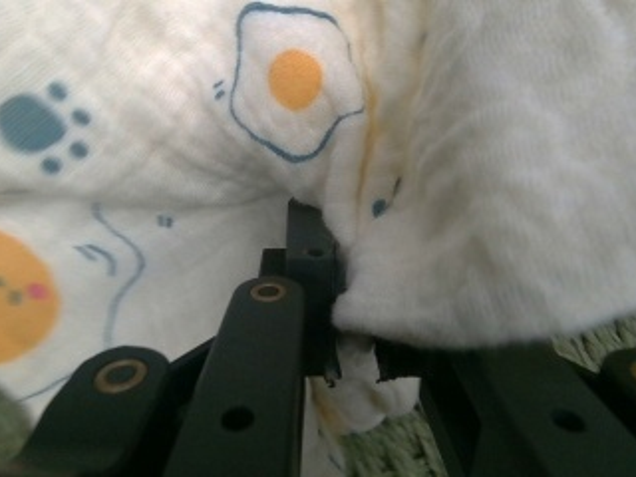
(1) Measure how far the spot at (138, 450) and the spot at (114, 360) are from each other. [mm] Roughly is fine.
Solution: about 16 mm
(2) Measure how far the spot at (104, 332) and the spot at (384, 148) are from each other. [mm] Roughly is fine.
Solution: about 82 mm
(3) Measure how far the spot at (217, 116) and the spot at (217, 148) are from each other. [mm] Roughly is fine.
Solution: about 7 mm
(4) Is the spot at (384, 148) less than 50 mm away from where the picture was taken?
Solution: no
(5) Depth of the spot at (114, 360) from the viewer (mm)? Roughly is fine.
Solution: about 63 mm
(6) In this picture, how far from the camera is the spot at (217, 116) (mm)? Roughly is fine.
Solution: about 97 mm
(7) What is the depth value of the spot at (138, 450) (mm)? Roughly is fine.
Solution: about 51 mm
